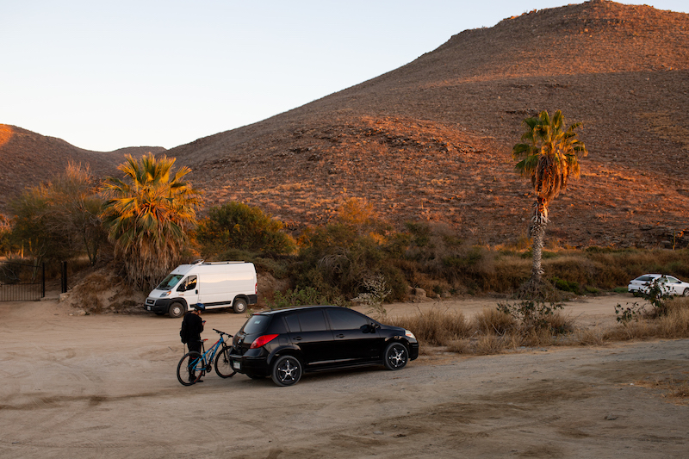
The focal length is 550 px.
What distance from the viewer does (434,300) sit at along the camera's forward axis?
29.1m

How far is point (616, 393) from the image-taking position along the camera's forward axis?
8430mm

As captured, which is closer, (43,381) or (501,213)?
(43,381)

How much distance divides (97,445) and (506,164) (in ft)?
172

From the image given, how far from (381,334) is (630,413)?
5.58 m

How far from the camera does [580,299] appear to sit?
96.3 ft

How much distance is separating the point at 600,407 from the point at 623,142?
198 ft

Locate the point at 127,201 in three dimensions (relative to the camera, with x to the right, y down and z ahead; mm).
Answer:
(-9356, -1186, 23828)

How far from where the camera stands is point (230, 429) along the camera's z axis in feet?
25.8

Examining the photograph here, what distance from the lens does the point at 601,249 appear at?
37188 millimetres

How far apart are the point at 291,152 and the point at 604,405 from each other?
55221 millimetres

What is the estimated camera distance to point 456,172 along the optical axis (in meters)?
53.4

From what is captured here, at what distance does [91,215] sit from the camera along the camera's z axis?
1122 inches

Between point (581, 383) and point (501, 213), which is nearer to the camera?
point (581, 383)

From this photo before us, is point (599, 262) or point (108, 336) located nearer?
point (108, 336)

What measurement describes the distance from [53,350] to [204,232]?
49.6 feet

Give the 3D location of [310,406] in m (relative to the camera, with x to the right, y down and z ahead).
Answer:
(-0.55, 2.89, 9.02)

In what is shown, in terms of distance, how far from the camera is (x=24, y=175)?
72875 mm

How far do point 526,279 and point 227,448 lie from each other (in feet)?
88.0

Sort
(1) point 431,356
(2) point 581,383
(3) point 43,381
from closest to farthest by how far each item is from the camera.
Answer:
(2) point 581,383 → (3) point 43,381 → (1) point 431,356

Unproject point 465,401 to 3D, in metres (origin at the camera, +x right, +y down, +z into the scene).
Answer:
(1.90, 2.71, 8.72)

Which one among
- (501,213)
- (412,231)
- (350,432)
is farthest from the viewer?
(501,213)

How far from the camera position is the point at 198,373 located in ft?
37.8
